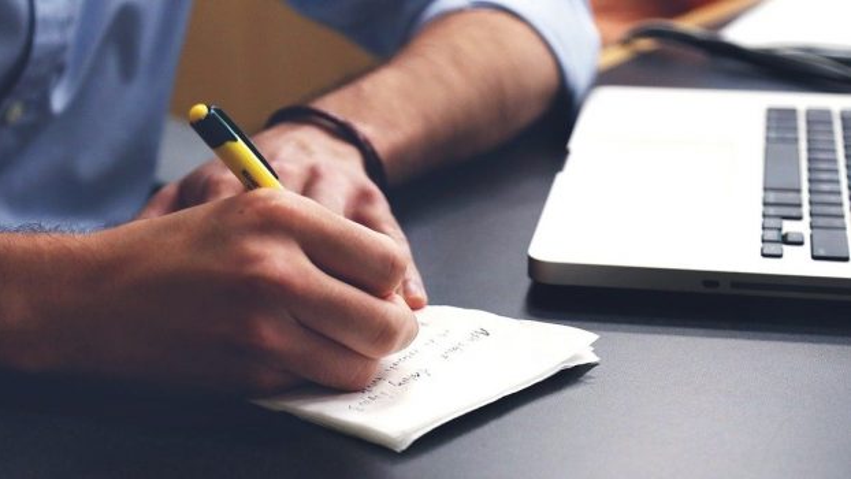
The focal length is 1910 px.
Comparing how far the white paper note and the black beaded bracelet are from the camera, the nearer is the white paper note.
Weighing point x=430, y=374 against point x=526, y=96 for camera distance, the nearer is point x=430, y=374.
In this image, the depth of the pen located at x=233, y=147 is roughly 78.3 centimetres.
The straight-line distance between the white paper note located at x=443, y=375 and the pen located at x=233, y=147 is 12.7 centimetres.
